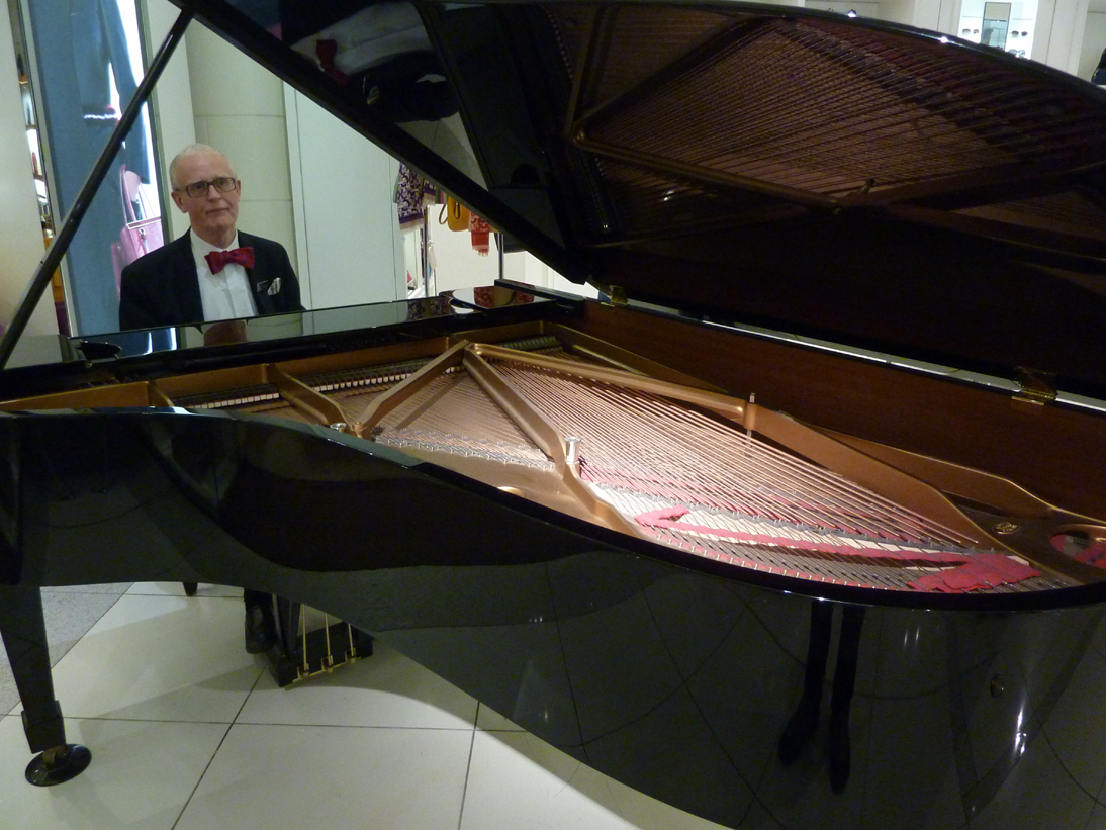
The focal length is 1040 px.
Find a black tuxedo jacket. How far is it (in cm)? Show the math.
Pixel: (181, 285)
Opposite edges: (119, 294), (294, 272)
Size in the image = √((294 - 119)² + (294 - 272)²) = 176 px
Physical size ≈ 46.4 cm
Distance from the camera = focal length × physical size / size in the image = 1040 × 46.4 / 176 = 274.2 cm
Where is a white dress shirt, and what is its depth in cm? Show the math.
Pixel: (222, 284)
Opposite edges: (195, 234), (238, 316)
Size in the image = √((238 - 195)² + (316 - 234)²) = 93 px
Physical size ≈ 25.3 cm
Distance from the camera = focal length × physical size / size in the image = 1040 × 25.3 / 93 = 282.9 cm
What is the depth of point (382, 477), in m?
1.64
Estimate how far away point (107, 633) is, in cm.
253.1
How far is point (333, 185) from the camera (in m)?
3.95
